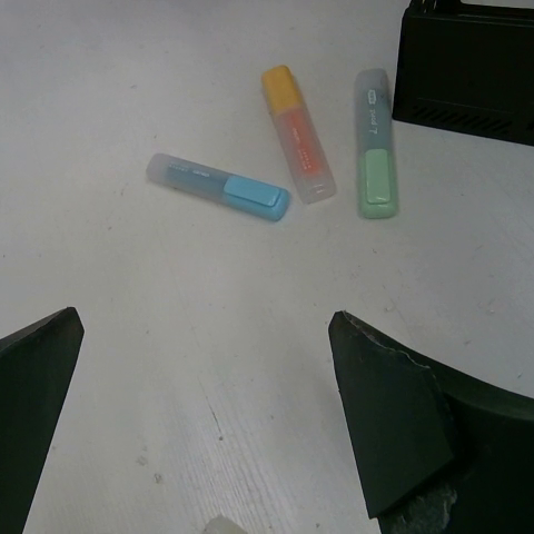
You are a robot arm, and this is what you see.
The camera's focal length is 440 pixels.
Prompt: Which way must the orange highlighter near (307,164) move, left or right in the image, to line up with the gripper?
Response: left

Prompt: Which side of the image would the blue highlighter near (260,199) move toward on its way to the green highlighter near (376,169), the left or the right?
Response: right

